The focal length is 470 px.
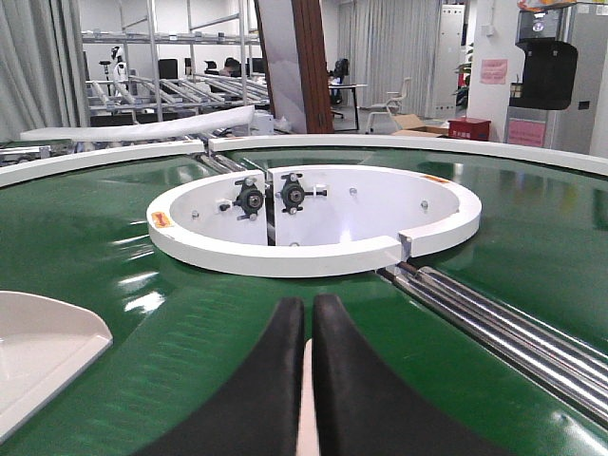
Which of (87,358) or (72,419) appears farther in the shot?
(87,358)

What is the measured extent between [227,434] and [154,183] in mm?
1202

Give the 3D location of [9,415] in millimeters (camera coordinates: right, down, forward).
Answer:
(-262, 179, 414)

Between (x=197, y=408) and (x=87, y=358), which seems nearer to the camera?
(x=197, y=408)

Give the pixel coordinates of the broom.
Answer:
(306, 409)

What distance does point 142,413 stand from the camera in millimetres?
422

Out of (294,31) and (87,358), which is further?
(294,31)

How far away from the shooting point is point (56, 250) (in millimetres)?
781

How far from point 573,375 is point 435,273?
247 mm

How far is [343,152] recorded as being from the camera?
1610mm

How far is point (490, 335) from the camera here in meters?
0.536

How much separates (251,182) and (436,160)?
645 mm

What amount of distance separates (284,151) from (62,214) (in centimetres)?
81.8

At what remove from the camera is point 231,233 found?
1098 mm

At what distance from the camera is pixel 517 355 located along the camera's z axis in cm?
49.8

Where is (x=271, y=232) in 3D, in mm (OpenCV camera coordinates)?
(-89, 50, 1187)

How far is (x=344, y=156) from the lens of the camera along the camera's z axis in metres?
1.559

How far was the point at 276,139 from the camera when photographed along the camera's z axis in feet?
5.614
